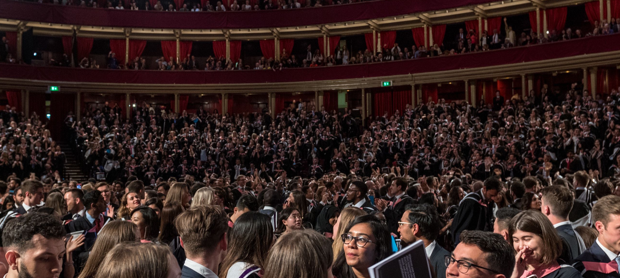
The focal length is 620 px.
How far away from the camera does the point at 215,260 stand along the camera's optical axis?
12.7 ft

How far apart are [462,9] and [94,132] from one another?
17.9 meters

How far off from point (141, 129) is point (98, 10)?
9.11 meters

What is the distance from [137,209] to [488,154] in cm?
1597

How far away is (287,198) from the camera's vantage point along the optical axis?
9.55 metres

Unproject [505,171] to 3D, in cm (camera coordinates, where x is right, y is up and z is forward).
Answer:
(568, -93, 1865)

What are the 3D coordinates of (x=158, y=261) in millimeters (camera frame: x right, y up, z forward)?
(-616, -495, 2501)

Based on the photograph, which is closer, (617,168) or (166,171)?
(617,168)

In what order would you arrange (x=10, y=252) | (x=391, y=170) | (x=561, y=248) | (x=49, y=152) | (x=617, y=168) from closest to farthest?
1. (x=10, y=252)
2. (x=561, y=248)
3. (x=617, y=168)
4. (x=391, y=170)
5. (x=49, y=152)

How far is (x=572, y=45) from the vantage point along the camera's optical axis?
86.0ft

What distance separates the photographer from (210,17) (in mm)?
33783

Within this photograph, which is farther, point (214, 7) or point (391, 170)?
point (214, 7)

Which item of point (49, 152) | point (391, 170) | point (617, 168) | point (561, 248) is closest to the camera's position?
point (561, 248)

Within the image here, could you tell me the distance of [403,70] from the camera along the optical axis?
102 ft

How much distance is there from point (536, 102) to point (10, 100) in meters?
24.7

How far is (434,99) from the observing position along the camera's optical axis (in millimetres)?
31886

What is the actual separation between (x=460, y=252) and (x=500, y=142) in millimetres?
17913

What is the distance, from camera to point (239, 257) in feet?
13.7

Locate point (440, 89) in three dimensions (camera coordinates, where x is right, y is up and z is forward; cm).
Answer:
(655, 251, 3190)

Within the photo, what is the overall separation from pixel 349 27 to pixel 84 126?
15.1 meters

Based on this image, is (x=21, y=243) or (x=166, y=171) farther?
(x=166, y=171)

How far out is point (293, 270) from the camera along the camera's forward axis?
2.91 m

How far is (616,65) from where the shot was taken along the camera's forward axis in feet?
86.2
